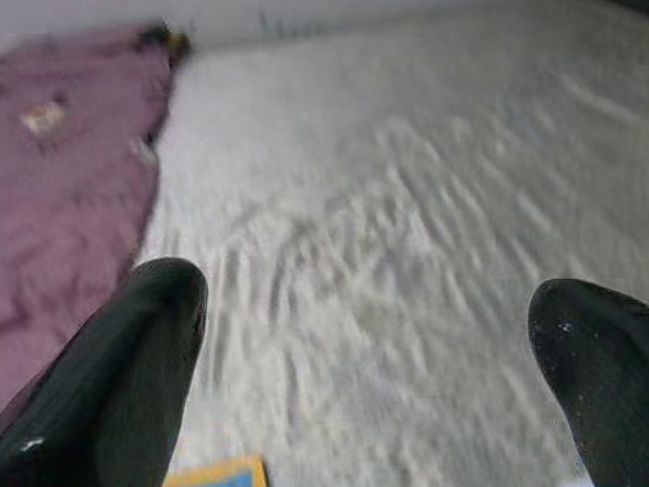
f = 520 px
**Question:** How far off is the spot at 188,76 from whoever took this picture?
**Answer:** 120.9 centimeters.

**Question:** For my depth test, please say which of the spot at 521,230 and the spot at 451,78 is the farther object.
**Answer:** The spot at 451,78.

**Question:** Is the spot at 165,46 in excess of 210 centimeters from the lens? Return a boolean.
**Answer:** False

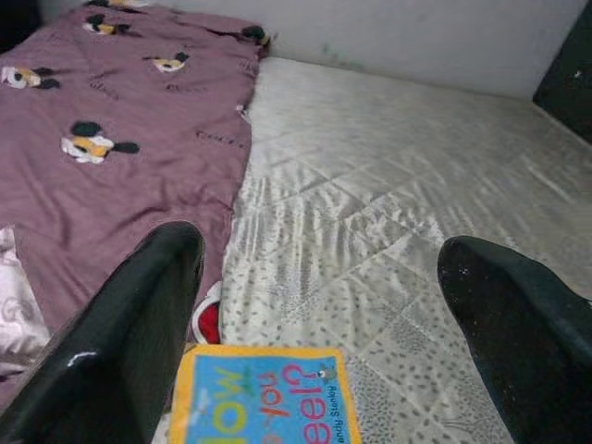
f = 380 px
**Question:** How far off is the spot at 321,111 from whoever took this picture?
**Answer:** 101.7 centimeters.

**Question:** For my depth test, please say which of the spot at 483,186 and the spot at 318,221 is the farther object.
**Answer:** The spot at 483,186.

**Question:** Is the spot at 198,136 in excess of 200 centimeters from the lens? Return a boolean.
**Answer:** False

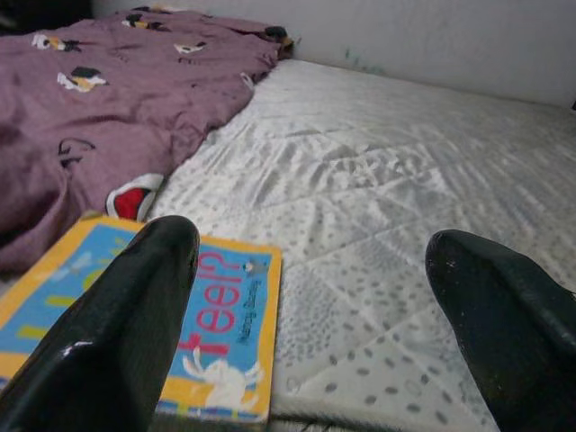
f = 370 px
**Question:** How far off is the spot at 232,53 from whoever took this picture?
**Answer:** 102.5 centimeters.

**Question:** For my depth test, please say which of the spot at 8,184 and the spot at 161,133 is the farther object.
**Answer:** The spot at 161,133.

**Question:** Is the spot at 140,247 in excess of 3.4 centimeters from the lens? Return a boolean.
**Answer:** True

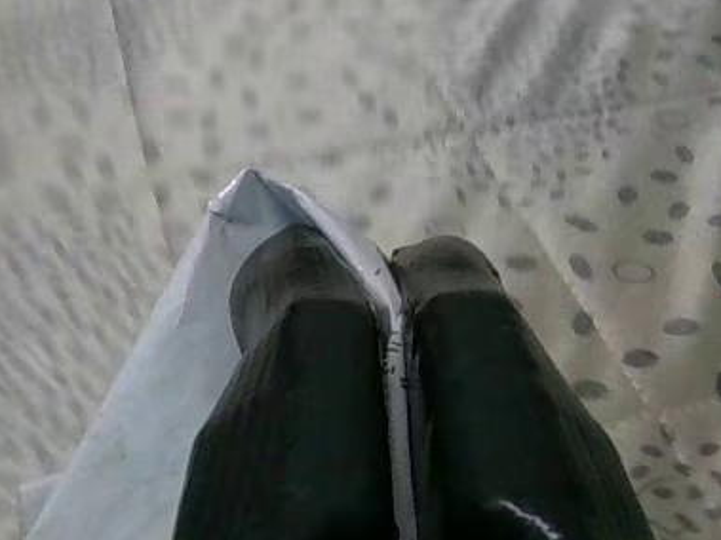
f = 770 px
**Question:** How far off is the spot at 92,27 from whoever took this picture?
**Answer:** 26.8 centimeters.

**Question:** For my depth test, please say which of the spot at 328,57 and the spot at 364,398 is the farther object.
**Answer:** The spot at 328,57.

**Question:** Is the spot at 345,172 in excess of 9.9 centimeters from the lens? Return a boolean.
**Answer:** True

